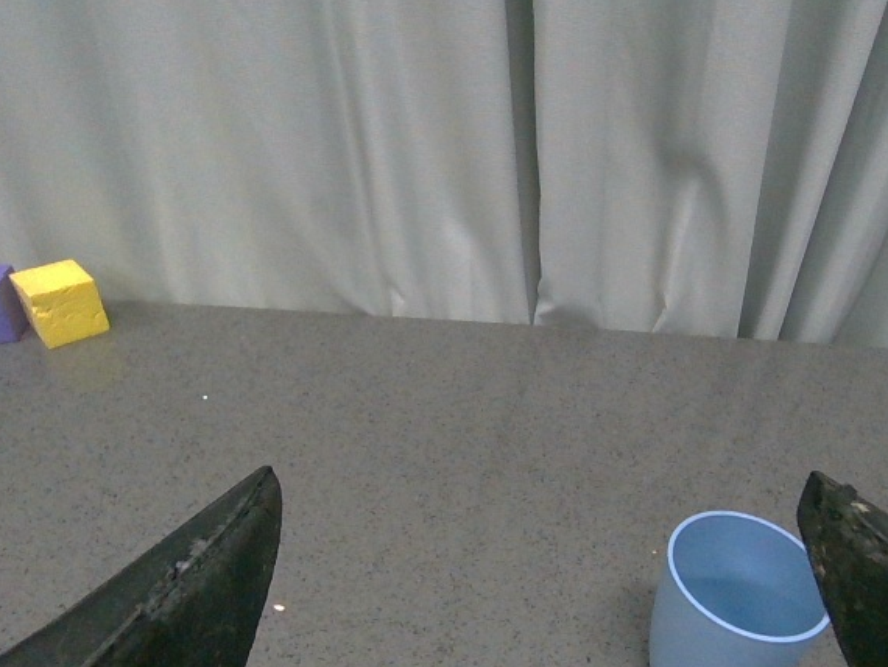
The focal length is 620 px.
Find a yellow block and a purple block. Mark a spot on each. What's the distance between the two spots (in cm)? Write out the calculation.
Yellow block: pixel (59, 293), depth ≈ 59.6 cm
Purple block: pixel (3, 320), depth ≈ 60.5 cm
Difference in the image plane ≈ 6.6 cm
Depth difference = 60.5 - 59.6 = 0.9 cm
Distance = √(difference in the image plane² + depth difference²) = √(6.6² + 0.9²) = 6.7 cm
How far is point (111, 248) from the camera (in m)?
0.669
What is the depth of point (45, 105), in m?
0.584
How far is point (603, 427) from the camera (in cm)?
55.2
